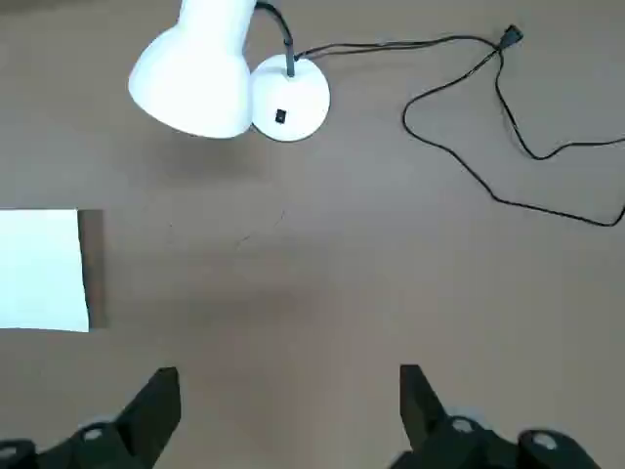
Q: How far away does pixel (x=41, y=327) sit from the point where this was shot? I need it in centimeters. Reply in plain English.
A: The z-distance from the camera to pixel (x=41, y=327) is 66.5 cm.
Q: depth from camera for pixel (x=457, y=443)
I need it in centimeters. Reply in plain English.
A: In this image, the depth of pixel (x=457, y=443) is roughly 8.9 cm.
Q: How far is pixel (x=607, y=70) from me, looking through this camera? I need it in centimeters. Reply in plain English.
A: The estimated depth of pixel (x=607, y=70) from the camera is 60.8 cm.
Q: What's the range from the camera to pixel (x=94, y=323)? I need it in centimeters. Reply in plain English.
A: The distance from the camera to pixel (x=94, y=323) is 66.4 cm.
Q: Let me know the depth of pixel (x=318, y=160). I need it in centimeters. Reply in plain English.
A: The camera depth at pixel (x=318, y=160) is 63.0 cm.
Q: Range to pixel (x=443, y=228)? I need it in centimeters. Reply in plain English.
A: The distance from the camera to pixel (x=443, y=228) comes out to 63.7 cm.
